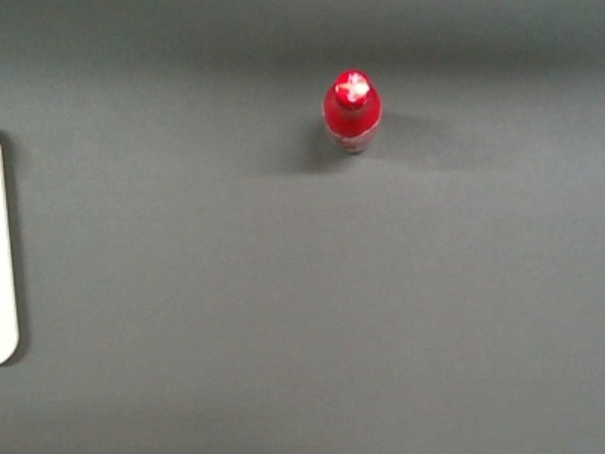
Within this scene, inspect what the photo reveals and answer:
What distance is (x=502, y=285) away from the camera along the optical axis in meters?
0.61

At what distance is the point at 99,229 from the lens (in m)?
0.64

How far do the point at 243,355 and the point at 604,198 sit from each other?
42.7 cm

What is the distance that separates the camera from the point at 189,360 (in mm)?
631

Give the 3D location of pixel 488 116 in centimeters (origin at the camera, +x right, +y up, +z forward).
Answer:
(19.9, 11.8, 61.6)

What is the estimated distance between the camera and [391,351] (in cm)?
61.7

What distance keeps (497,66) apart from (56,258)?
51.8 cm

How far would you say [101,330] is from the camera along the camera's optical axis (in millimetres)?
638

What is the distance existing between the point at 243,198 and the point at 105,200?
149 millimetres

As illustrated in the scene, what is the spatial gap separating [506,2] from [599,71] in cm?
12.3

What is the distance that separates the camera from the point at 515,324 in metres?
0.61

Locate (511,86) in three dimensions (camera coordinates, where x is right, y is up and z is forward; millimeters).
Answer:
(223, 150, 615)

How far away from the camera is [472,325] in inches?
24.07

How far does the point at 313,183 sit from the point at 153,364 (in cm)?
26.4

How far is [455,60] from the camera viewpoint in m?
0.62

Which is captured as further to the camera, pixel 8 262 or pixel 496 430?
pixel 8 262

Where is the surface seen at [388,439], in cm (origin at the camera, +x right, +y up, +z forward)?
(9.5, -23.5, 61.4)

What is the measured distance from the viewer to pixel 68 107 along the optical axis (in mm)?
646

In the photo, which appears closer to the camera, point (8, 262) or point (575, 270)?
point (575, 270)

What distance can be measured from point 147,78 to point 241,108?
10.5 cm
